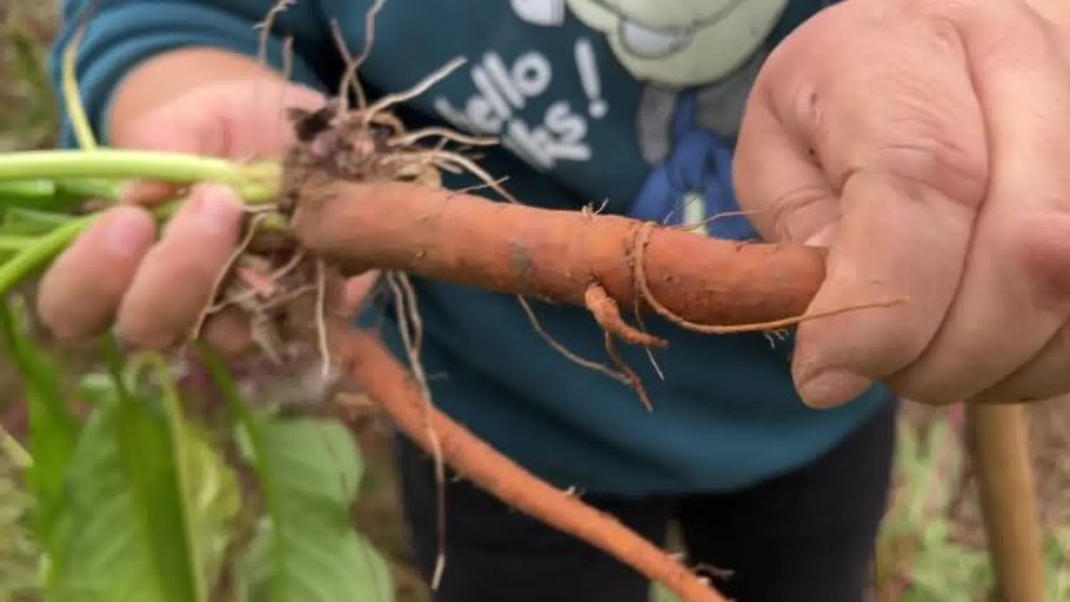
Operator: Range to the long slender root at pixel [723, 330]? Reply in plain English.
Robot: It's about 37.4cm away.
